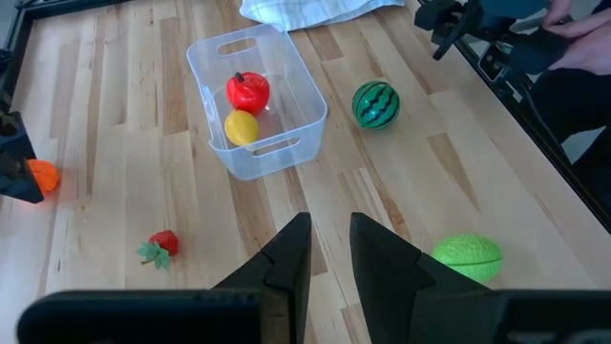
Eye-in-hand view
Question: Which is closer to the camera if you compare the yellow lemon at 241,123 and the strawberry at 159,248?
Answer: the strawberry

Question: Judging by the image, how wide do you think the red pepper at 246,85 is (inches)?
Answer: I'd estimate 2.2 in.

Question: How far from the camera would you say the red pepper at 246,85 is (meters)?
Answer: 0.408 m from the camera.

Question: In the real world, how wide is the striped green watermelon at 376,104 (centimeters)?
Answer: 6.0 cm, roughly.

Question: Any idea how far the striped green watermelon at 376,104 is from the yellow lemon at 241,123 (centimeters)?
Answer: The distance is about 17.4 cm.

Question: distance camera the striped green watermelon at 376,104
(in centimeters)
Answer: The camera is 39.5 cm from the striped green watermelon at 376,104.

